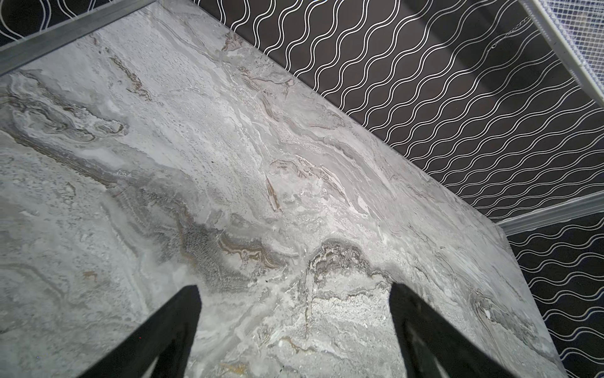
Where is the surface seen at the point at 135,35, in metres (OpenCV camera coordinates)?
(-0.234, -0.191, 0.306)

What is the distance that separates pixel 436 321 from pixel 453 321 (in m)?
0.435

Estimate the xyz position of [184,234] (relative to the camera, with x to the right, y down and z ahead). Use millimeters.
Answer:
(-118, 56, 222)

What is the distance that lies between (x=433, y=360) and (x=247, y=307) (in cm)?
18.8

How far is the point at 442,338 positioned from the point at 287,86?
44.6cm

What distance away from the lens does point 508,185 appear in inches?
25.44

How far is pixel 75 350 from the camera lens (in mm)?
153

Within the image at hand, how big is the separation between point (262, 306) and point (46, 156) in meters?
0.245

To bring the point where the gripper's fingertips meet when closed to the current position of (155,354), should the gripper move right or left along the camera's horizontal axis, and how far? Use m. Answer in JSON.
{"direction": "left", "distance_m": 0.045}

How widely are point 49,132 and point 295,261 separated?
0.930 ft

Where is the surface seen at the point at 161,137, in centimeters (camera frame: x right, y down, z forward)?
(-16.4, -4.4, 25.6)

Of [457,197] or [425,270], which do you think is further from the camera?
[457,197]

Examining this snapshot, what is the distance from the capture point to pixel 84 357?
153 millimetres

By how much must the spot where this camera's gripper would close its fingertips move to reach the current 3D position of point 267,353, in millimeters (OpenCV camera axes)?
(-29, 115, 118)

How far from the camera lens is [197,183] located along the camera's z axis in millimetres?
253

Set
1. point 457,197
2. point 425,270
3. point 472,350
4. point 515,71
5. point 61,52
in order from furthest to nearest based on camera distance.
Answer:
point 457,197 → point 515,71 → point 425,270 → point 61,52 → point 472,350

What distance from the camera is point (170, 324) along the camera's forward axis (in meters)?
0.077

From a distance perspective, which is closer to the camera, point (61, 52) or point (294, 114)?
point (61, 52)

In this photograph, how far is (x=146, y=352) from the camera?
0.065 m

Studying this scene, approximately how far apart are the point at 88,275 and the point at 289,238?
19.5cm

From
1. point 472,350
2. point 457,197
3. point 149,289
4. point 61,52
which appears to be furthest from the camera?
point 457,197

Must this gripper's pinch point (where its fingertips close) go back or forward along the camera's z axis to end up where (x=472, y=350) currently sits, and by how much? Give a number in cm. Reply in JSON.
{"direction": "back", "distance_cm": 3.4}

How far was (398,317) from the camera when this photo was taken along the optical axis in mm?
90

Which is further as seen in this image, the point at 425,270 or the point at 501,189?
the point at 501,189

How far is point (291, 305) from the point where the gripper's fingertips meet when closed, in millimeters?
176

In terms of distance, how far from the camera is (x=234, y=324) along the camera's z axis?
8.23 inches

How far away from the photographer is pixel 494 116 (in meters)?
0.511
